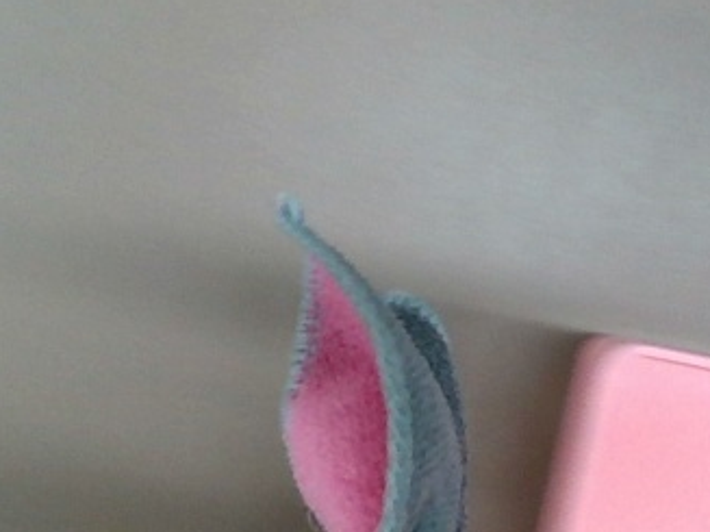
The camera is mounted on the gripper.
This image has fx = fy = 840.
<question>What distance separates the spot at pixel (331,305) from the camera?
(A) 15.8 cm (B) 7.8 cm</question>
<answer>A</answer>
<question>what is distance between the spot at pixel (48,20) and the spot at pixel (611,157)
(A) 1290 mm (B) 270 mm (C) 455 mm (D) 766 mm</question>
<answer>B</answer>
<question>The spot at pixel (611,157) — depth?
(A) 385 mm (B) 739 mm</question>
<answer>A</answer>
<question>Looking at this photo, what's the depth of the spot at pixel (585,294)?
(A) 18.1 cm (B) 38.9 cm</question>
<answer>B</answer>
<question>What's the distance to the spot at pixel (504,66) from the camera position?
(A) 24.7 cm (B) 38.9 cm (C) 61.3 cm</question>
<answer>B</answer>
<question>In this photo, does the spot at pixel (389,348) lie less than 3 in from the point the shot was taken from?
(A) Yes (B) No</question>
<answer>B</answer>
